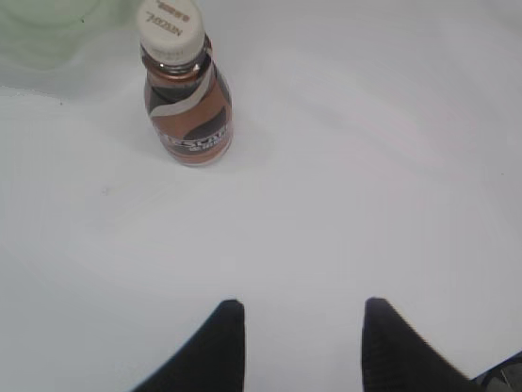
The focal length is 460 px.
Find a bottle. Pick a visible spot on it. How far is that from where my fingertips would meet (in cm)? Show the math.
Where the fingertips would meet: at (305, 332), depth ≈ 12.0 cm
Bottle: at (187, 96), depth ≈ 27.8 cm
Ahead = object depth - fingertip depth = 27.8 - 12.0 = 15.8 cm
Right of the fingertips ≈ -6.7 cm
Down from the fingertips ≈ -10.0 cm
Total distance = √(ahead² + right² + down²) = √(15.8² + (-6.7)² + (-10.0)²) = 19.9 cm
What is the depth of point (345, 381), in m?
0.37
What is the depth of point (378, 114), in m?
0.41
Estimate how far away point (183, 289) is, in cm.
36.4
